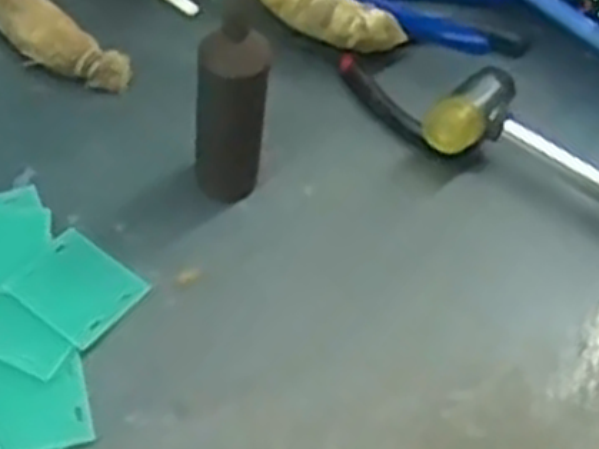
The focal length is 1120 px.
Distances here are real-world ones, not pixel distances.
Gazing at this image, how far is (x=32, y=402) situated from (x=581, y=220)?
270 millimetres

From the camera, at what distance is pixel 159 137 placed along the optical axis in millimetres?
542

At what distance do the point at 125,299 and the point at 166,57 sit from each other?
139 millimetres

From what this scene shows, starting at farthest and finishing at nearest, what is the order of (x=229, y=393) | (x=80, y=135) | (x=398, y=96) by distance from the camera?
(x=398, y=96), (x=80, y=135), (x=229, y=393)

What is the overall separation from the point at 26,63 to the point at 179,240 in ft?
0.420

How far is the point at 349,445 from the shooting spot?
1.515ft

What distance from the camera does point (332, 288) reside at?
0.500 metres

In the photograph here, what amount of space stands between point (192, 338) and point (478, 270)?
0.441 feet

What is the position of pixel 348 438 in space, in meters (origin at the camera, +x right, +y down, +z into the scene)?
(0.019, 0.087, 0.463)

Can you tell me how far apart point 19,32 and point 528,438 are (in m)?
0.305

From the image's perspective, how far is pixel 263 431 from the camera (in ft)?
1.516

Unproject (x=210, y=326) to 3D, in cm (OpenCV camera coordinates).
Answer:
(-3.8, 4.4, 48.6)

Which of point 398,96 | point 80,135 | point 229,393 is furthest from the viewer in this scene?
point 398,96

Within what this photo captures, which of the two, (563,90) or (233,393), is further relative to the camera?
(563,90)

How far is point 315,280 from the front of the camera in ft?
1.645

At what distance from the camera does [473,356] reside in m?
0.492

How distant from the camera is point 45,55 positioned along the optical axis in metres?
0.543

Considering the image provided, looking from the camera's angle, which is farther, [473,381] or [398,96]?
[398,96]

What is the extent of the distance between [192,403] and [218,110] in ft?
0.414

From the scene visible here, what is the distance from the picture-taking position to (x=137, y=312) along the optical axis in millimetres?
483

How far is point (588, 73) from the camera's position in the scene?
1.889ft

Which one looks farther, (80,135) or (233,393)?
(80,135)

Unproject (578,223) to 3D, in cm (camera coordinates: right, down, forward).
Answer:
(13.1, -0.1, 54.3)
